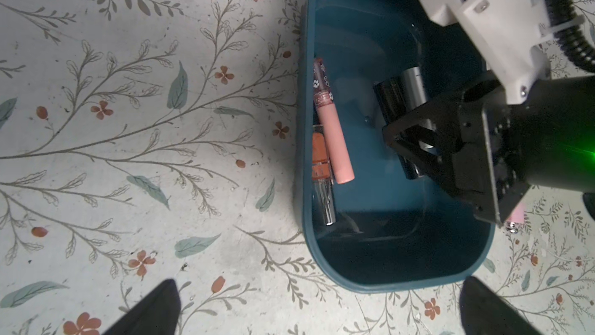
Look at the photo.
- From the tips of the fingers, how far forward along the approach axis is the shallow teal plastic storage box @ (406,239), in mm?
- 131 mm.
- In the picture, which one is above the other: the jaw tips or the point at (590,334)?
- The jaw tips.
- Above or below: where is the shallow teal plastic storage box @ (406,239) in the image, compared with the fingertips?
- Above.
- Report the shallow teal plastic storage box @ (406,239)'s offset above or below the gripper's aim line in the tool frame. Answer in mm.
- 115 mm down.
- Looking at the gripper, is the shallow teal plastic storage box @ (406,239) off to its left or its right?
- Right.
